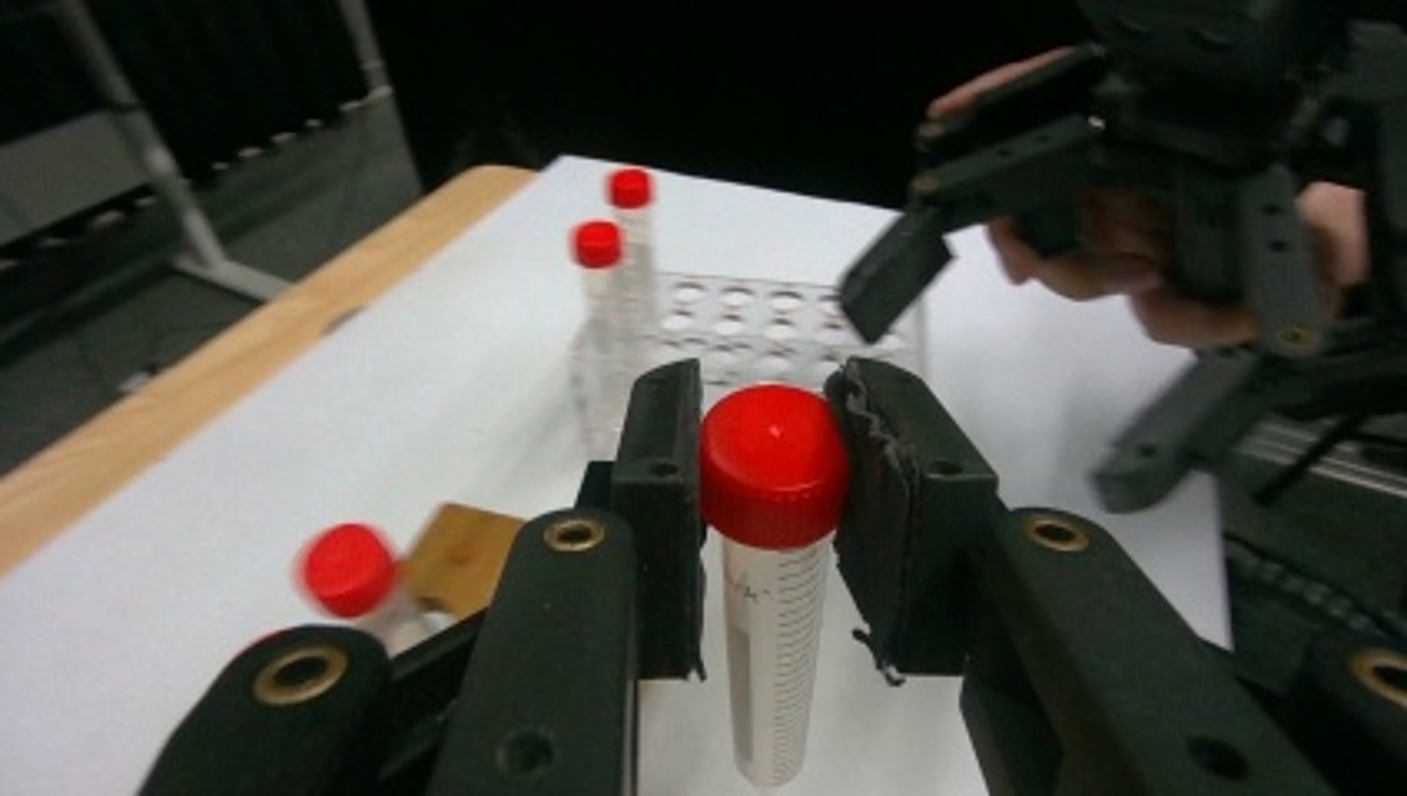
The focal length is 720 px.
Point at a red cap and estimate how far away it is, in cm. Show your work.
Pixel: (350, 562)
Edge pixels: (318, 537), (379, 598)
Span in the image = √((379 − 318)² + (598 − 537)²) = 86 px
Actual span ≈ 2.1 cm
Distance = focal length × actual span ÷ span in the image = 720 × 2.1 ÷ 86 = 17.6 cm
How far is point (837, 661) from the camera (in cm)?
28.5
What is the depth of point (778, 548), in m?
0.091
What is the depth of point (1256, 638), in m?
0.324
